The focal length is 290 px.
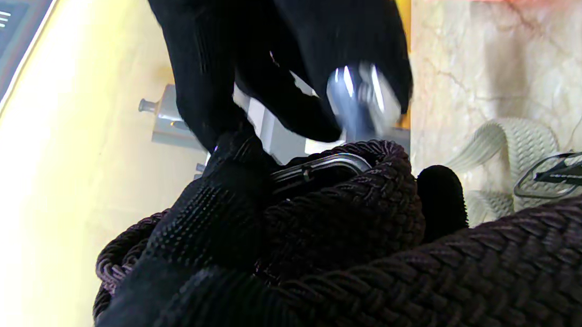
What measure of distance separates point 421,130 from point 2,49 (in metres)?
0.67

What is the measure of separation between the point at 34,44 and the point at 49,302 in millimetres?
396

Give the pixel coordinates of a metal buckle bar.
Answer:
[323,164]

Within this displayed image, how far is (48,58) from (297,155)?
1.379 feet

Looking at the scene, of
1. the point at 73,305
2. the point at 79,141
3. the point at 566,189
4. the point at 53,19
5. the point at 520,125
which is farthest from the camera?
the point at 53,19

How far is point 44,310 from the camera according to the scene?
349 millimetres

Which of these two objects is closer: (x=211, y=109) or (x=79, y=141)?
(x=211, y=109)

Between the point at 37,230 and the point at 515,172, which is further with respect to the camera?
the point at 37,230

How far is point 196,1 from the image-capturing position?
3.84 inches

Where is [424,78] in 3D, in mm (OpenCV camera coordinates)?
(218, -139, 485)

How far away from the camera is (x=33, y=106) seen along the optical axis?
432 mm

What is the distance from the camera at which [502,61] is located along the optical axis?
0.952 feet

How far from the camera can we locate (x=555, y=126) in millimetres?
218

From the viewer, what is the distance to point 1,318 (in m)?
0.34

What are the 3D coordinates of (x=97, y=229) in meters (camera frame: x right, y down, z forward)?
(-0.260, 0.089, 0.387)

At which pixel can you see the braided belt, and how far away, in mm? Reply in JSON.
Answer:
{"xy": [361, 224], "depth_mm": 81}

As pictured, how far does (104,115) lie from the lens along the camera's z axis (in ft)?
1.45

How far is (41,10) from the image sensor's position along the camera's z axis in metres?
0.49

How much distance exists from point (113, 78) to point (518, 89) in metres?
0.53
